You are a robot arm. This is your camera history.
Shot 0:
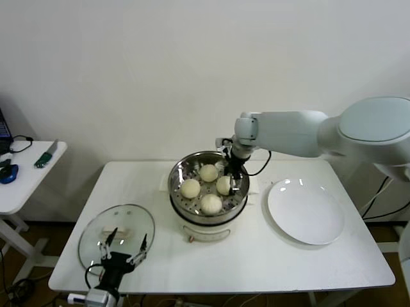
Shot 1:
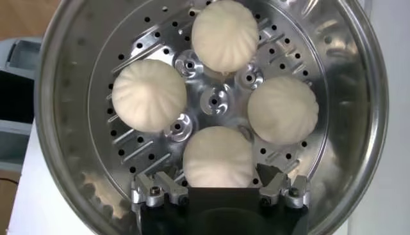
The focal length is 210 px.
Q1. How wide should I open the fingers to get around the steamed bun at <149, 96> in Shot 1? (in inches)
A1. I'd put it at 2.8in.

